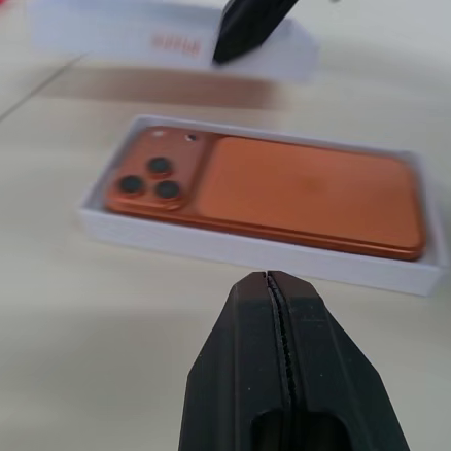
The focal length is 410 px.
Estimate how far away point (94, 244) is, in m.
0.207
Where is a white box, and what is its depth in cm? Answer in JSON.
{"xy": [417, 277], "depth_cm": 18.8}
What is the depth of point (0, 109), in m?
0.288
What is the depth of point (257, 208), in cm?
19.9
